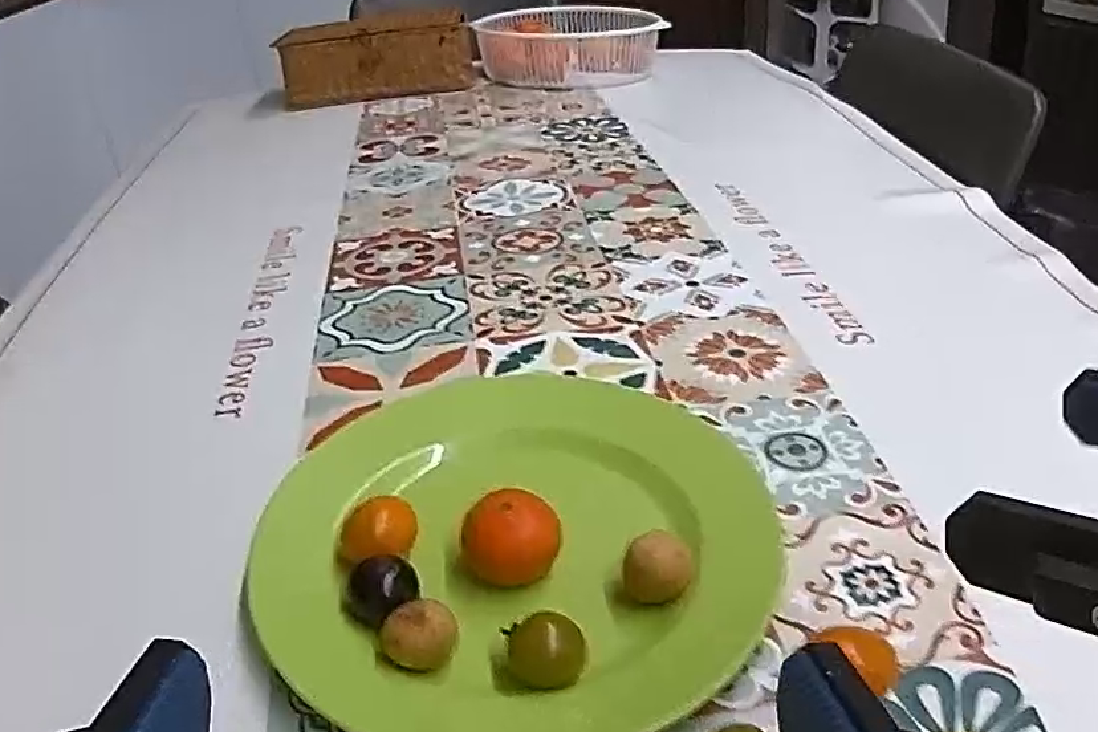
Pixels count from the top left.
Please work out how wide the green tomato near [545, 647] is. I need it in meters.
0.029 m.
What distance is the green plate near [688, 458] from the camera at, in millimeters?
360 mm.
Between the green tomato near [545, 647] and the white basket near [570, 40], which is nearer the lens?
The green tomato.
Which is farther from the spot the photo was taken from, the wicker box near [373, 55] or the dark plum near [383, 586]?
The wicker box.
